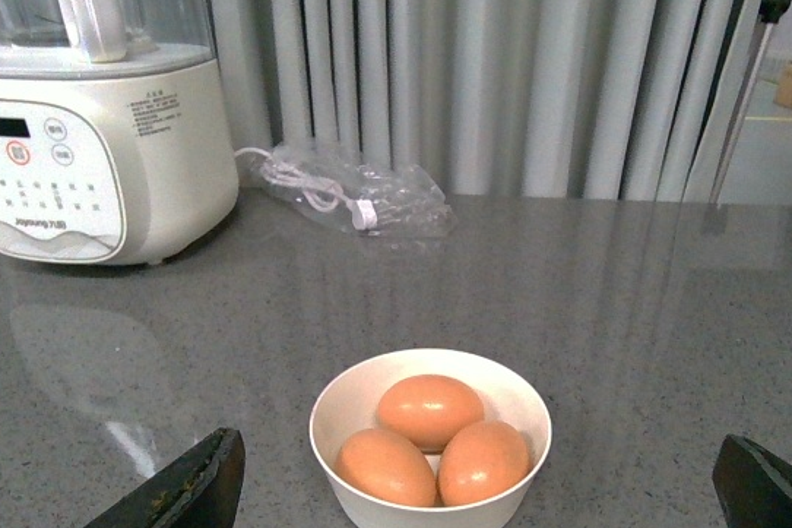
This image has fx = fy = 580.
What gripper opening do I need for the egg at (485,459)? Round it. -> 4 centimetres
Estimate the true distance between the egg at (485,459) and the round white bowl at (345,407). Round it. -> 9 centimetres
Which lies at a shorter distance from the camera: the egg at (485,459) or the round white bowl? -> the egg
